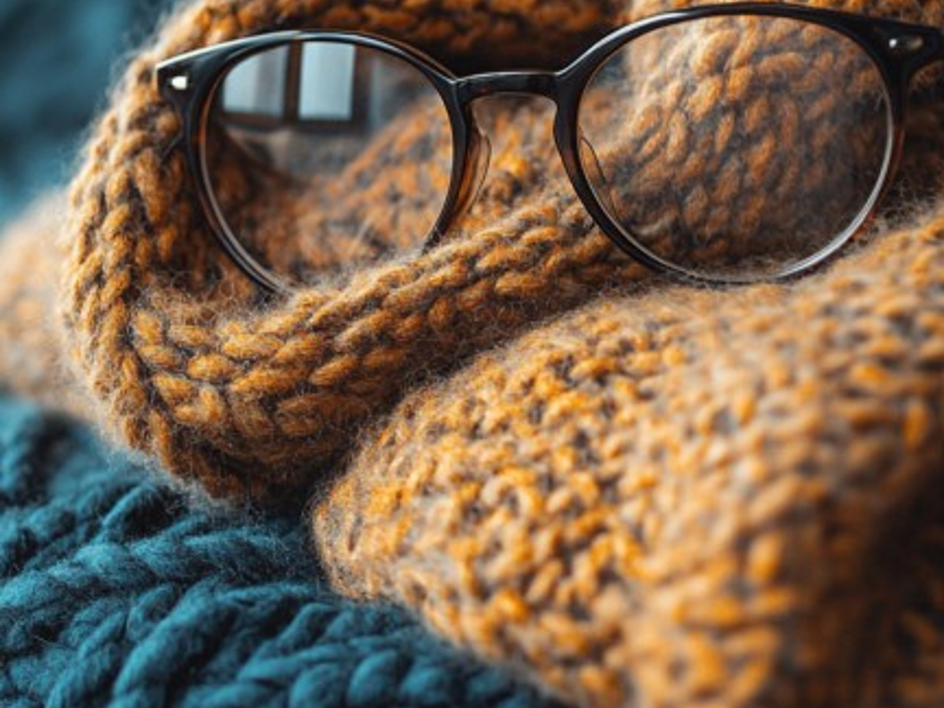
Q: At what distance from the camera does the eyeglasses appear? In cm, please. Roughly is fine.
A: 39 centimeters.
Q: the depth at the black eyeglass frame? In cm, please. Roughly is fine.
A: 39 centimeters.
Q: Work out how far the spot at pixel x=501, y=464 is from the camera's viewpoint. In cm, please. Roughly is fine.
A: 37 centimeters.
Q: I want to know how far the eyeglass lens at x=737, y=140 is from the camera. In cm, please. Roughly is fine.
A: 39 centimeters.
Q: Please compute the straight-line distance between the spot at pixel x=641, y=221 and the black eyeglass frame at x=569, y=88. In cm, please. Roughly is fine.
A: 3 centimeters.
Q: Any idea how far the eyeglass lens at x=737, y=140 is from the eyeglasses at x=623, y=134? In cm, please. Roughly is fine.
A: 2 centimeters.
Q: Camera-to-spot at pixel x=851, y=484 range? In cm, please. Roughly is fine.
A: 35 centimeters.
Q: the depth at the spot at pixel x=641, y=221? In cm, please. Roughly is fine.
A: 39 centimeters.
